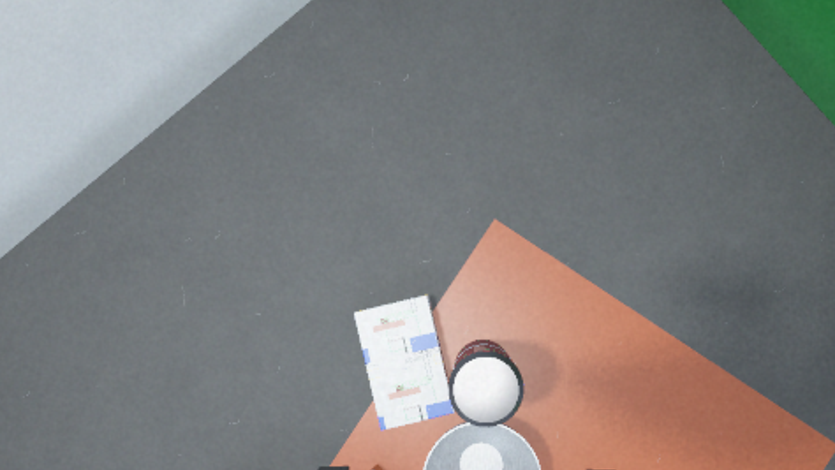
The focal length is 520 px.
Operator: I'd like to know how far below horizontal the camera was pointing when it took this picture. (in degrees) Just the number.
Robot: 80
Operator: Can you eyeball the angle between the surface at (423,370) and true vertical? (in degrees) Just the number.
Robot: 90
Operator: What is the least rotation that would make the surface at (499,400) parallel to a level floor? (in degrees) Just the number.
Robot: 0
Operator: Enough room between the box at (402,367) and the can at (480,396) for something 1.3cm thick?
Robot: no
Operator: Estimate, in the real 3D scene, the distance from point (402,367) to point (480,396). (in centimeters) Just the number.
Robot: 13.2
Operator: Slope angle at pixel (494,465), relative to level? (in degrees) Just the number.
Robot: 3
